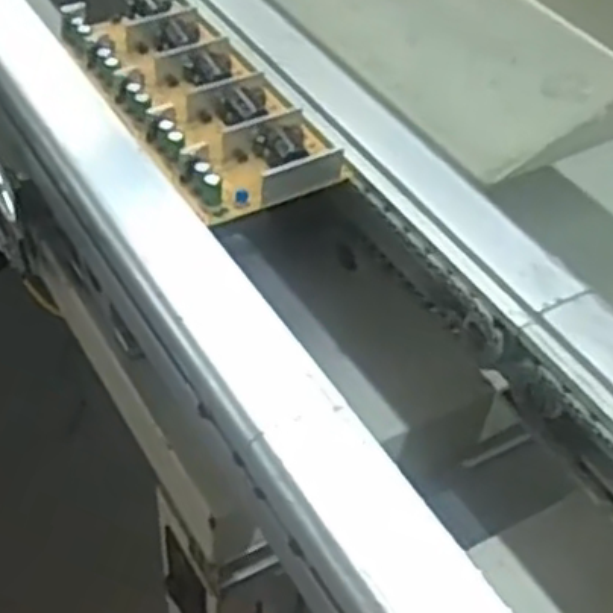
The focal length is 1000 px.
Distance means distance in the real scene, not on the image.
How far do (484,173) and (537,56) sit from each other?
0.121 m

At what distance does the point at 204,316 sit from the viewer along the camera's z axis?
470 millimetres

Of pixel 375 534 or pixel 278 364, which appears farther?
pixel 278 364

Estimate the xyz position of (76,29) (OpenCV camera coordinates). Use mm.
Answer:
(-143, -172, 621)

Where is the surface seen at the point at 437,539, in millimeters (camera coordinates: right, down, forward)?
(51, 91, 395)

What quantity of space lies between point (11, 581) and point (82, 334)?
76.5 centimetres

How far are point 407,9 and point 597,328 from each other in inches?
11.66

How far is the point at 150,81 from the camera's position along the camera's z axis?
0.603 m

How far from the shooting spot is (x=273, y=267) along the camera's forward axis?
663 mm

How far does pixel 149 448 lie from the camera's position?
1.900 feet

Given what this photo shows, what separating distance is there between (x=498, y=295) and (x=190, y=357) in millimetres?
151

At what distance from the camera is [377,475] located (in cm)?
41.1

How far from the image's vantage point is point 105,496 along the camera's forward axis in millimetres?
1344

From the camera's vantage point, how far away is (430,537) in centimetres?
39.4

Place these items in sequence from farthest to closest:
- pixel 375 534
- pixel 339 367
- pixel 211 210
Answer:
pixel 339 367
pixel 211 210
pixel 375 534

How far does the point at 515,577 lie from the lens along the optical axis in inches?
19.82

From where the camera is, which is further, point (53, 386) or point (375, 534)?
point (53, 386)

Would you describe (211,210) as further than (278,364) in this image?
Yes

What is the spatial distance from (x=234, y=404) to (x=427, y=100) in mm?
251

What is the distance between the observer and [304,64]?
2.040ft

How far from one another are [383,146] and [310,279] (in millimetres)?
106

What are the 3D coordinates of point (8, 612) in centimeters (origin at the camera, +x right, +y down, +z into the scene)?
(-38.5, 39.5, 128.0)

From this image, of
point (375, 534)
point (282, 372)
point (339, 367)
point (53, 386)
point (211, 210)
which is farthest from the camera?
point (53, 386)
